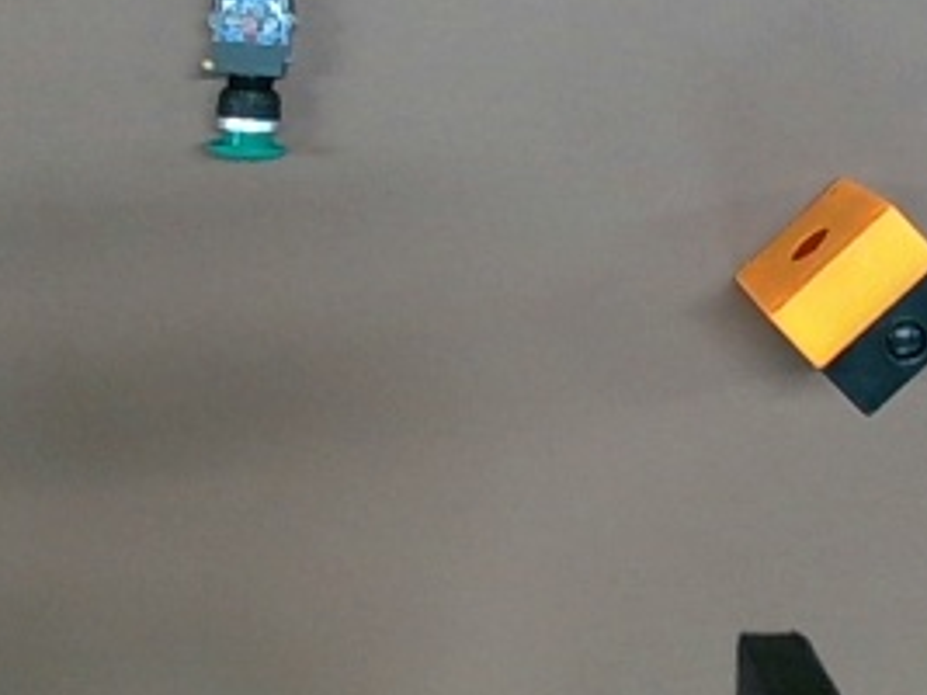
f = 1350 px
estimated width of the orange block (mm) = 71
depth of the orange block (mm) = 578
